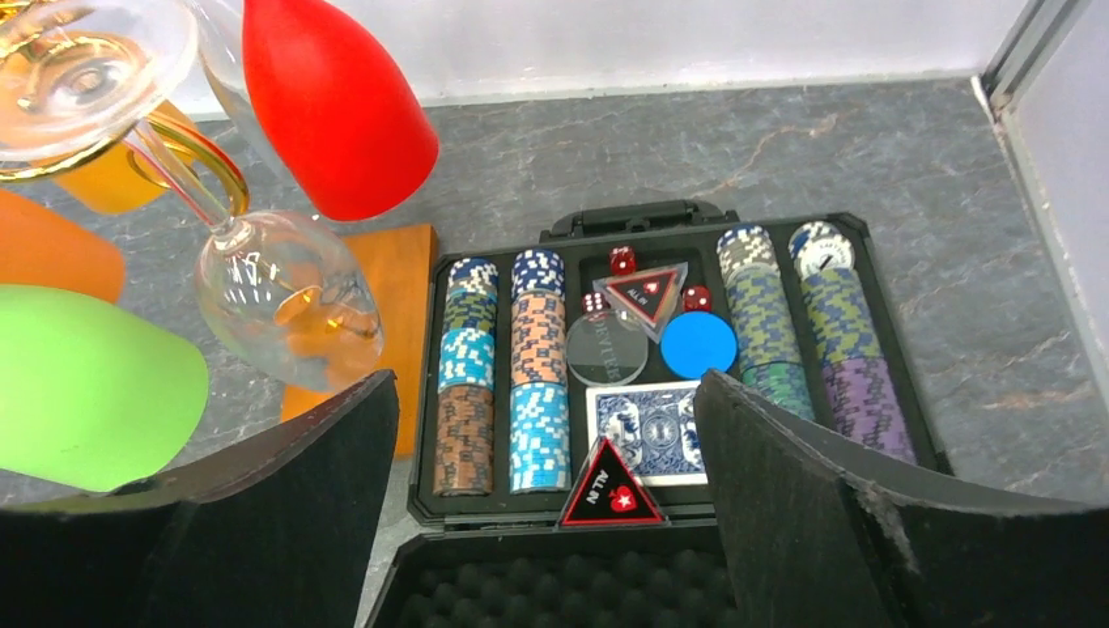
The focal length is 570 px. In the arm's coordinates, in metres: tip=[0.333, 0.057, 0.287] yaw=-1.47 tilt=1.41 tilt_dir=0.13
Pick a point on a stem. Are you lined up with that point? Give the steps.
Stem: pixel (160, 156)
Spot straight below the gripper: (608, 521)
Offset right in the image ≈ -0.197 m
Offset up in the image ≈ 0.144 m
Image right, in the arm's axes = (cos(yaw), sin(yaw)) = (cos(-1.47), sin(-1.47)) = (0.101, -0.995)
Image up, in the arm's axes = (-sin(yaw), cos(yaw)) = (0.995, 0.101)
Move = offset right × image right + offset up × image up = -0.197 × (0.101, -0.995) + 0.144 × (0.995, 0.101) = (0.123, 0.211) m
Goal = tip + move = (0.333, 0.057) + (0.123, 0.211) = (0.456, 0.268) m
Distance to move = √(0.123² + 0.211²) = 0.244 m
Lined up (within 0.02 m)? 0.244 ≥ 0.02, so no
